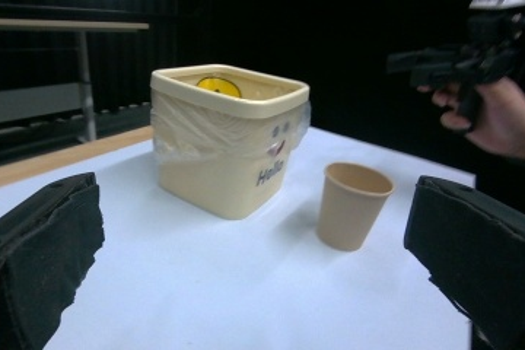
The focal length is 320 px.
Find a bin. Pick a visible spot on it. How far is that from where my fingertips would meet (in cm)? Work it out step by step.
Where the fingertips would meet: at (250, 196), depth ≈ 11.4 cm
Bin: at (228, 137), depth ≈ 34.0 cm
Forward = object depth - fingertip depth = 34.0 - 11.4 = 22.6 cm
Right of the fingertips ≈ -0.4 cm
Down from the fingertips ≈ -4.8 cm
Distance = sqrt(forward^2 + right^2 + down^2) = sqrt(22.6^2 + (-0.4)^2 + (-4.8)^2) = 23.1 cm
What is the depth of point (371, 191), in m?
0.36
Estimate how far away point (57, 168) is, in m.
0.47
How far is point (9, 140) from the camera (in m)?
1.96
